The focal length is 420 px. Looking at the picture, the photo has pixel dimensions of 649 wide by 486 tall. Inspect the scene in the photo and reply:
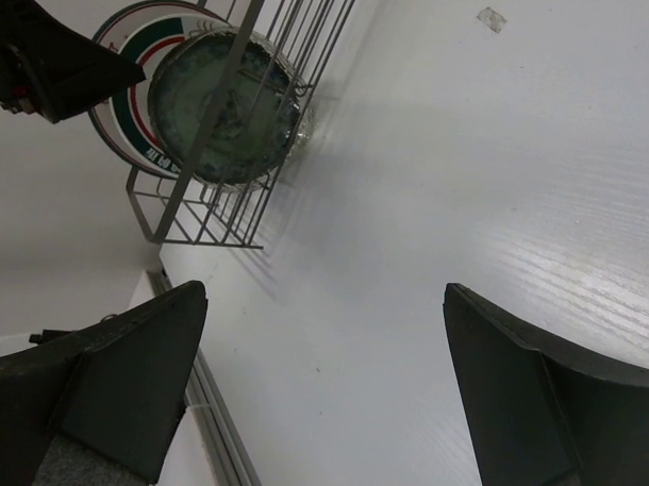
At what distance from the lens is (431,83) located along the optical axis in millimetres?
305

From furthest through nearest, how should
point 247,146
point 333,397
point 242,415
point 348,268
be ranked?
point 247,146, point 242,415, point 348,268, point 333,397

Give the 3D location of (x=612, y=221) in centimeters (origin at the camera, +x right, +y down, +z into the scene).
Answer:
(12.8, -0.9, 18.0)

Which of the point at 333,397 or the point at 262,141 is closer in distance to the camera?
the point at 333,397

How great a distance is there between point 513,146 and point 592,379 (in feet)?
0.648

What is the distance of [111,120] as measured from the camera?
1.552ft

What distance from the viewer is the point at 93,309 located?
76.7 cm

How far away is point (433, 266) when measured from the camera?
0.835 ft

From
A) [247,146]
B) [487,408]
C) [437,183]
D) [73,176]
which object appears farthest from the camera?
[73,176]

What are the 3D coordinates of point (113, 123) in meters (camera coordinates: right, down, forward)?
(-0.238, -0.135, 0.475)

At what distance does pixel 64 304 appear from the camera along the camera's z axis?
742mm

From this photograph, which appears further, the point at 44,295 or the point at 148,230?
the point at 44,295

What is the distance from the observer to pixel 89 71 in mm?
306

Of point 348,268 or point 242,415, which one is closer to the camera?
point 348,268

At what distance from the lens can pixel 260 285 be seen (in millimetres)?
427

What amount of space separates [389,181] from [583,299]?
162 mm

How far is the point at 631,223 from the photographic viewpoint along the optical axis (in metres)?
0.173

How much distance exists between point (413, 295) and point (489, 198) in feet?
0.245

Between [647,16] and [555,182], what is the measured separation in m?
0.088

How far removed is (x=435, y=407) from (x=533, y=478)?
149 mm

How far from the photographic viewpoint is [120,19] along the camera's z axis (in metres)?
0.452

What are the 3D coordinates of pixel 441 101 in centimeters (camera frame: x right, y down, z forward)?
(8.3, -10.0, 29.1)
